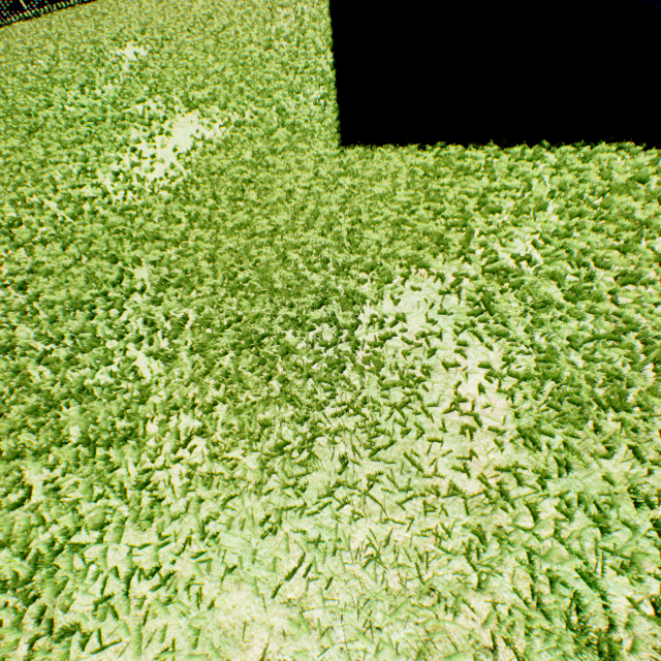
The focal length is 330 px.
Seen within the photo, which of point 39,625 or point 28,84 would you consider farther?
point 28,84

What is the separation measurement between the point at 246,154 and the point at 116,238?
2.05 metres

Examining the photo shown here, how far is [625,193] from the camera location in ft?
10.6

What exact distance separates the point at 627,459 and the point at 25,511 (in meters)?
4.03

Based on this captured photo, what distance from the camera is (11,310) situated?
363cm

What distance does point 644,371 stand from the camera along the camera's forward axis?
231cm

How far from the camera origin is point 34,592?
6.90ft

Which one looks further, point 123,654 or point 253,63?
point 253,63

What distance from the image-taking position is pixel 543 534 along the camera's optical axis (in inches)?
74.2

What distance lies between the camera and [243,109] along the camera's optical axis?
5.69 m

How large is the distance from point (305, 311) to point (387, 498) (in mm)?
1681

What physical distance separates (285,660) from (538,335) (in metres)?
2.64

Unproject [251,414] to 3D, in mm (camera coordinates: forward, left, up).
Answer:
(2482, 593, -632)

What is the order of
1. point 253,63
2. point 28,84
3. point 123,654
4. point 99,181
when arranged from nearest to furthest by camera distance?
point 123,654 < point 99,181 < point 253,63 < point 28,84

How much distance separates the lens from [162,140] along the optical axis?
5504 mm

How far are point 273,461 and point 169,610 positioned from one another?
985mm

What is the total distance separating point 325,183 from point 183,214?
1.83 m

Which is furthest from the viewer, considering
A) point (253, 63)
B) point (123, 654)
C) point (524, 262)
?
point (253, 63)

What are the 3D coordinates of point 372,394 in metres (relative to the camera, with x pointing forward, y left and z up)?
(2.51, -0.32, -0.48)

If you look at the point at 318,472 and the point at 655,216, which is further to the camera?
the point at 655,216

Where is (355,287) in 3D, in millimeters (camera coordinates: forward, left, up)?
(3072, -235, 398)

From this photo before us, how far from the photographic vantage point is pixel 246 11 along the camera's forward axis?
374 inches

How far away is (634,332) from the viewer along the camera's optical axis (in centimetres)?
247
